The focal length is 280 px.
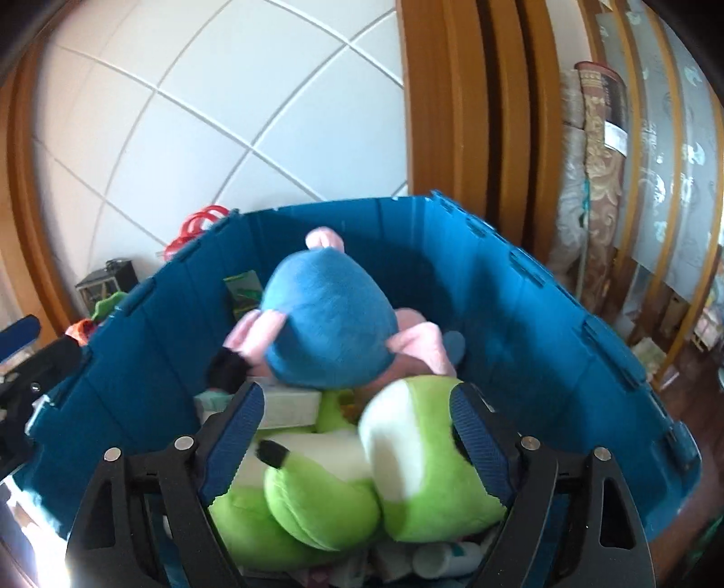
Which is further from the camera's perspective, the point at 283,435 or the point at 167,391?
the point at 167,391

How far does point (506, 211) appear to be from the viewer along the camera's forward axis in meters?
0.691

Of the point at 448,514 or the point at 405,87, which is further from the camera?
the point at 405,87

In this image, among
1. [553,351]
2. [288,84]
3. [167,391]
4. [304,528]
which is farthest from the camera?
[288,84]

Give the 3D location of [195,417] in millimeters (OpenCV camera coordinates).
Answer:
(-191, 130, 273)

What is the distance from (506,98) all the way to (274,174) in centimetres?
69.1

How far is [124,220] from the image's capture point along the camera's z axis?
0.693 m

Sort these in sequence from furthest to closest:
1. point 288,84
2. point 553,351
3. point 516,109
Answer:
point 288,84
point 516,109
point 553,351

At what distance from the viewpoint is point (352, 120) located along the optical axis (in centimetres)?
65.3

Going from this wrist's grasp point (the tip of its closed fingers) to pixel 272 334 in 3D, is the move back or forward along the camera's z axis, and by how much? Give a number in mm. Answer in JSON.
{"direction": "forward", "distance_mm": 63}

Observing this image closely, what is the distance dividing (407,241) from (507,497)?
0.526 meters

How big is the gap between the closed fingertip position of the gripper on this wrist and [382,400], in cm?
4.3

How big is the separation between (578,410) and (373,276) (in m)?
0.466

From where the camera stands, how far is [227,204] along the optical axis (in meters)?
0.742

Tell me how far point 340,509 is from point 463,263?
330 millimetres

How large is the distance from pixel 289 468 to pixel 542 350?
7.99 inches

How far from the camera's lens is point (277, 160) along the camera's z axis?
0.695m

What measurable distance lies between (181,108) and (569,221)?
125.8cm

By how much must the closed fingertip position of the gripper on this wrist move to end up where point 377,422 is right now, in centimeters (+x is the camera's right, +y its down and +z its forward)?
(1.1, 3.1, 2.6)

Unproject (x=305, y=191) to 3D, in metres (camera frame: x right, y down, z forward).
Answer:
(-0.149, -0.340, 0.755)

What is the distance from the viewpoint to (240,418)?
85 mm

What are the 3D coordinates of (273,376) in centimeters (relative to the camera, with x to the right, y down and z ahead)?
(-6.5, 5.3, 20.7)

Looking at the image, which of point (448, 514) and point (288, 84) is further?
point (288, 84)

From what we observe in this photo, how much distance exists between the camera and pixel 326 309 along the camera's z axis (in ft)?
0.665

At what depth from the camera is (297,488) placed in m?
0.103

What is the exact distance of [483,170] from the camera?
0.615m

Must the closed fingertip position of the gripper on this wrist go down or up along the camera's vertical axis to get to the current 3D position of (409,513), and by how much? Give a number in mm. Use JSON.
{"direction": "down", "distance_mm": 65}
